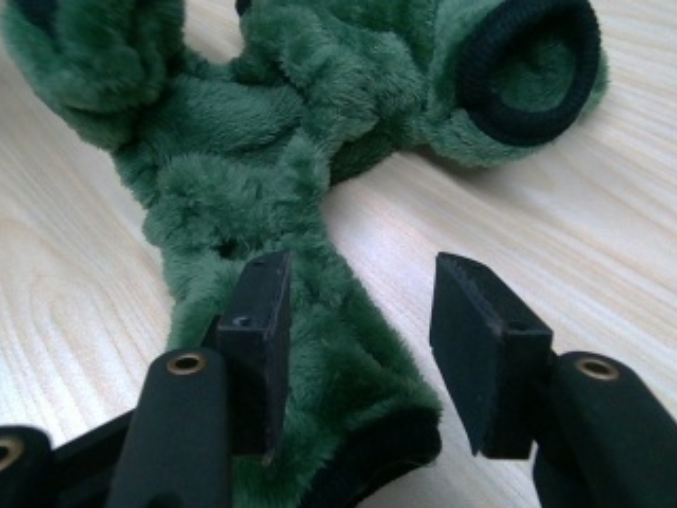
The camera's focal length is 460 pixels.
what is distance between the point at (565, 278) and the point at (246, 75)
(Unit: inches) ~5.2 inches
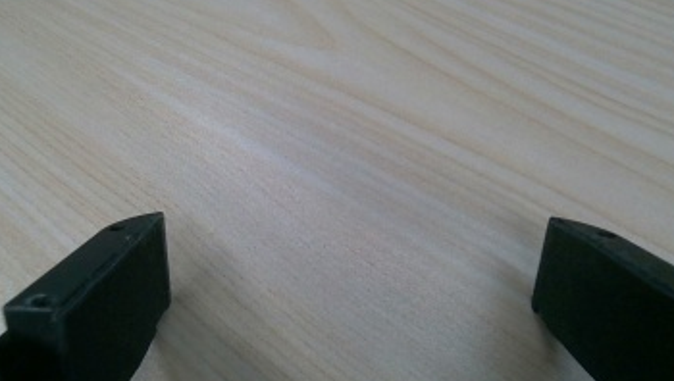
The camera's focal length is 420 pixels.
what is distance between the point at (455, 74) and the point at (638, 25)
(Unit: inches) ~2.9 inches
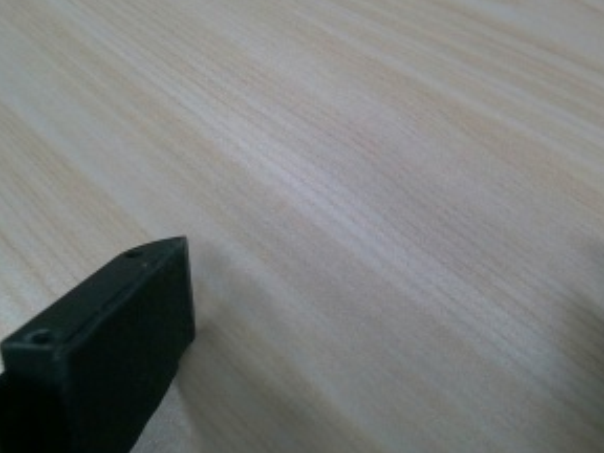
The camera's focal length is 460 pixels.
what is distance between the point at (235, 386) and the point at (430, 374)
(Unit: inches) ~1.6 inches
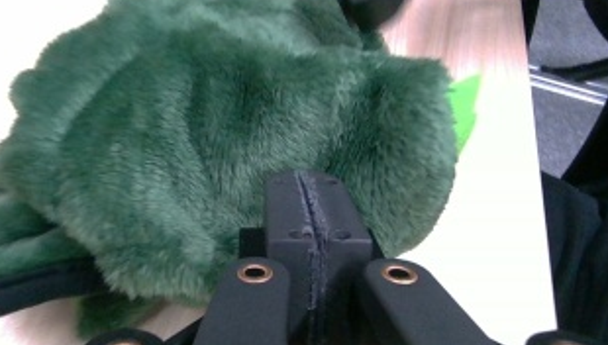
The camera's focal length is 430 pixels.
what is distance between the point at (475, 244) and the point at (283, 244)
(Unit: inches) ~5.4 inches
